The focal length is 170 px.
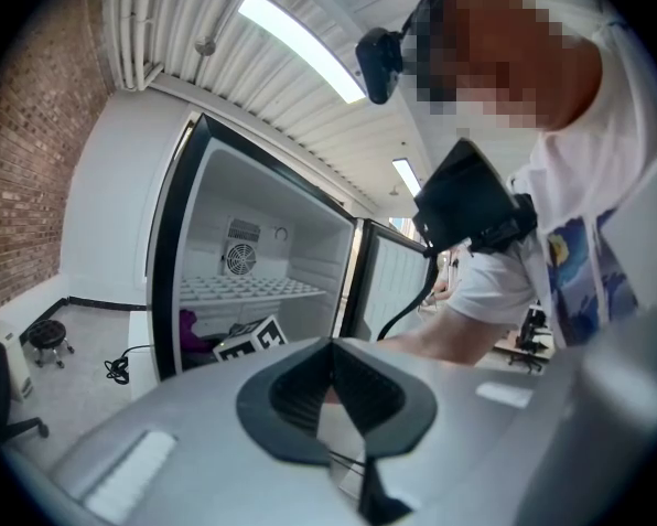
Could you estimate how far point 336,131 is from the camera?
1.819 m

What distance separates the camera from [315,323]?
0.439 m

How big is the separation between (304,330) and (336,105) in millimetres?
2104

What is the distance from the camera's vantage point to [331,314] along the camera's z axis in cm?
41.7

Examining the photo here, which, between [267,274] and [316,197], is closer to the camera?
[316,197]

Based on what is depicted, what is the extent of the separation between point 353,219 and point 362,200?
360.6 centimetres

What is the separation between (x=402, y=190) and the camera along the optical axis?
298.1 centimetres

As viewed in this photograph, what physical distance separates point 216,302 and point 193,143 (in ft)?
0.632

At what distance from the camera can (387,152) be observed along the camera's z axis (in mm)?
2025

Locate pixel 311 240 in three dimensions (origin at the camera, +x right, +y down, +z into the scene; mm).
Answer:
(-47, -61, 454)

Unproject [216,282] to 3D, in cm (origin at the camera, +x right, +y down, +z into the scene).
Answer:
(-21.2, 3.9, 27.9)

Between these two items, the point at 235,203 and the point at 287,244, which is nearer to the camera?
the point at 235,203

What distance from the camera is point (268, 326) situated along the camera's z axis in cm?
21.9

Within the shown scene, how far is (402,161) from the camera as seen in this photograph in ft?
5.462

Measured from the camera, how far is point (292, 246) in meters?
0.490

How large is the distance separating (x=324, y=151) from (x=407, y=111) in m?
1.527

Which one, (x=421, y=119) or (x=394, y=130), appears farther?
(x=394, y=130)

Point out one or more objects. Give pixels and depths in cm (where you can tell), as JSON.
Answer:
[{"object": "fridge", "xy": [249, 280]}, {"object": "cloth", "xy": [187, 337], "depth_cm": 21.0}]
